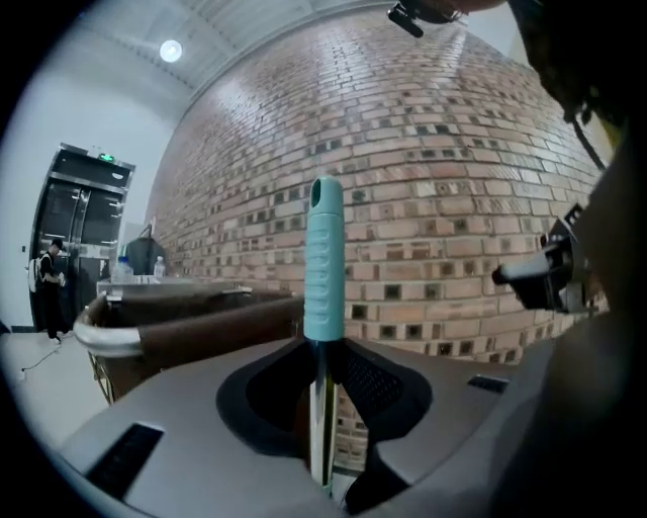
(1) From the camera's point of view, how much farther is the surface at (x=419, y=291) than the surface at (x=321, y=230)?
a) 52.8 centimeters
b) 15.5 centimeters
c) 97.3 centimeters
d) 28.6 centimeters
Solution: d
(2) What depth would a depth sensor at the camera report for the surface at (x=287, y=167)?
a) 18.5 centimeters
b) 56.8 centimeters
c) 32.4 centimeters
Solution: b
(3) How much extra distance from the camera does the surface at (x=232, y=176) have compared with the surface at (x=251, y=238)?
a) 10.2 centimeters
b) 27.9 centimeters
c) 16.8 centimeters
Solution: a
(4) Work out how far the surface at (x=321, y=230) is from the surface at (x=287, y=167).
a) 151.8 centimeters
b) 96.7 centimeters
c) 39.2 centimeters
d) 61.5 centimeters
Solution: d
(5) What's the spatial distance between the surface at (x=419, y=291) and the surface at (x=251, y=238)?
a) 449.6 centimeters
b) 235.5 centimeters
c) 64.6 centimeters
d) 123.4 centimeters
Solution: c
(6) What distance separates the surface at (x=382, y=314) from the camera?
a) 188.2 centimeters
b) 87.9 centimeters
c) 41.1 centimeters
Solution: c
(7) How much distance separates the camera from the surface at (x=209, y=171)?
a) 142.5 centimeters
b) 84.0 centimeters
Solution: b
